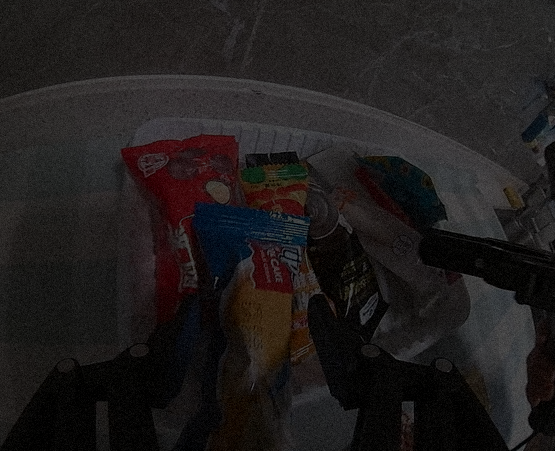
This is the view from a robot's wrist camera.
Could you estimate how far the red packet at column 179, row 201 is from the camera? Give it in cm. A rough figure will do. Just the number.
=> 14
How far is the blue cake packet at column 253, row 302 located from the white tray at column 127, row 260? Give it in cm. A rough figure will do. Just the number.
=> 8
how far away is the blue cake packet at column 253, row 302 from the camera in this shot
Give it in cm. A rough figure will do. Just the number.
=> 11
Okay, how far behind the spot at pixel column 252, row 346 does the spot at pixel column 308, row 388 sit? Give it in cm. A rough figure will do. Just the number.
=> 4
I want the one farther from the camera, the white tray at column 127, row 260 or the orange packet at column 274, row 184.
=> orange packet
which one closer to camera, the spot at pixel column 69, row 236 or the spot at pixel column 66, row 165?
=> spot at pixel column 69, row 236
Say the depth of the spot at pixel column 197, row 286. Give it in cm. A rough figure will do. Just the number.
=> 13
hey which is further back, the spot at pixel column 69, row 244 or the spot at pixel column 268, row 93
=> spot at pixel column 268, row 93
